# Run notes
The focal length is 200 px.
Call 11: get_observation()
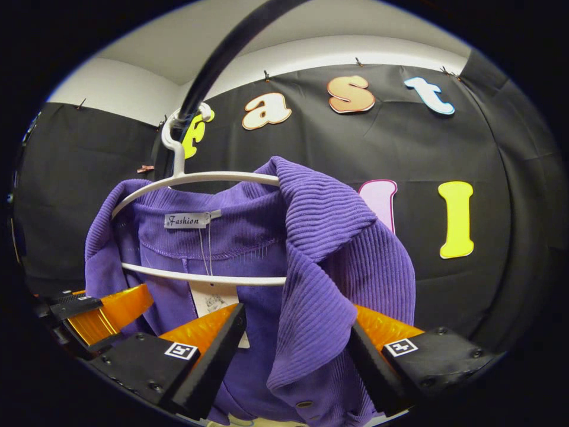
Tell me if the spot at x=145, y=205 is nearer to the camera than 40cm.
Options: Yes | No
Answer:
Yes
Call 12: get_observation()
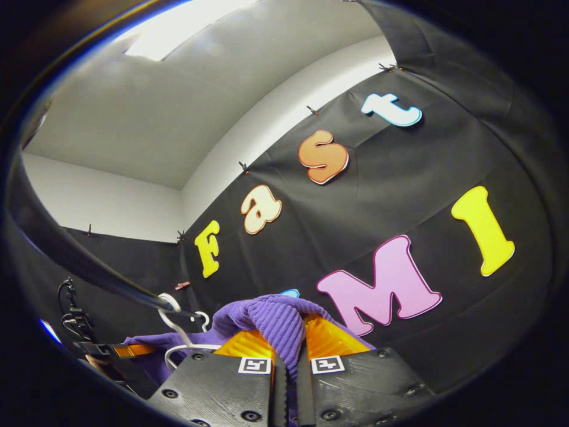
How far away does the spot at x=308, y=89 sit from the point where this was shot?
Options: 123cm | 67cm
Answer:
123cm
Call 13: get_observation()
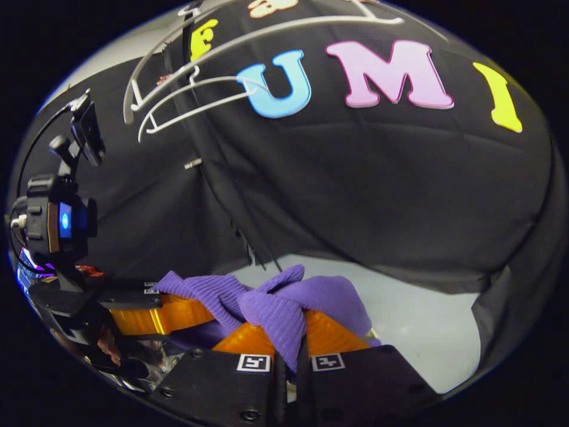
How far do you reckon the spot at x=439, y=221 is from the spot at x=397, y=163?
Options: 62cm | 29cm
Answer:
29cm
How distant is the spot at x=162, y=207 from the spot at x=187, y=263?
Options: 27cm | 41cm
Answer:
41cm
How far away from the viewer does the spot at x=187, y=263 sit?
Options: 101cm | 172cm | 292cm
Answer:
101cm
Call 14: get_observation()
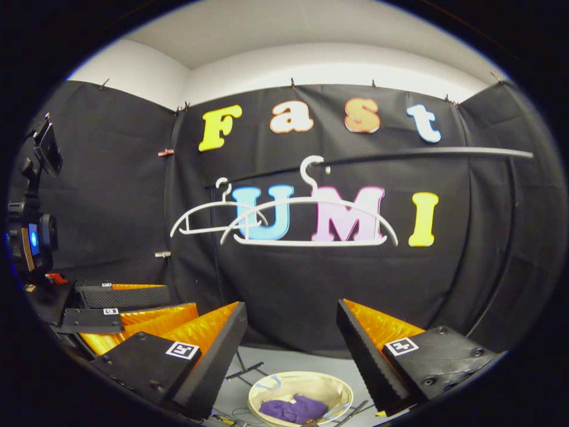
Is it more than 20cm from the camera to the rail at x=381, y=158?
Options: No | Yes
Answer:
Yes
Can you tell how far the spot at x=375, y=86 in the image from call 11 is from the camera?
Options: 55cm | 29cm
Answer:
55cm
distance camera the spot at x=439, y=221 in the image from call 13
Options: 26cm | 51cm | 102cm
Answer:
51cm
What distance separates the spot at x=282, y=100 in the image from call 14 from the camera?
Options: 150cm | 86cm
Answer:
86cm
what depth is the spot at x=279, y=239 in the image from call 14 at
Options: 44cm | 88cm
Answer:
88cm
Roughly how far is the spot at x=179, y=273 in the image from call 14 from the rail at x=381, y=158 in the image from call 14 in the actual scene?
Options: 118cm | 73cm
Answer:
118cm
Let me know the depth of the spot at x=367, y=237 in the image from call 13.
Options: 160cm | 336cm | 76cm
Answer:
76cm
